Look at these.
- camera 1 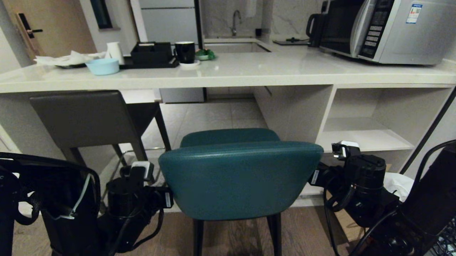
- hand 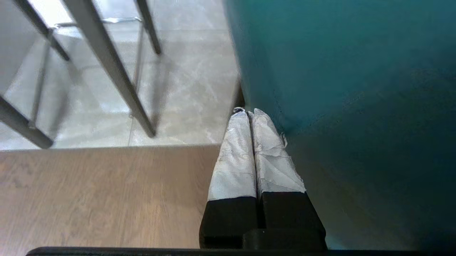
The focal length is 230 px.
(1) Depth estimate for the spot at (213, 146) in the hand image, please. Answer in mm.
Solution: 817 mm.
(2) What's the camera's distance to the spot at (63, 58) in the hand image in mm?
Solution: 968 mm.
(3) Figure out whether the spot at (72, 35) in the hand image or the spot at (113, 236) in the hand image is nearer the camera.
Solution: The spot at (113, 236) in the hand image.
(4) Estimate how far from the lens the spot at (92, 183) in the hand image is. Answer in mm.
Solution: 734 mm.
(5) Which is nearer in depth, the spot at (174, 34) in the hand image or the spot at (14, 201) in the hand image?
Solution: The spot at (14, 201) in the hand image.
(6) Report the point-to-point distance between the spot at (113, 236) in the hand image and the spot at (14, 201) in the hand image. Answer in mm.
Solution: 335 mm.
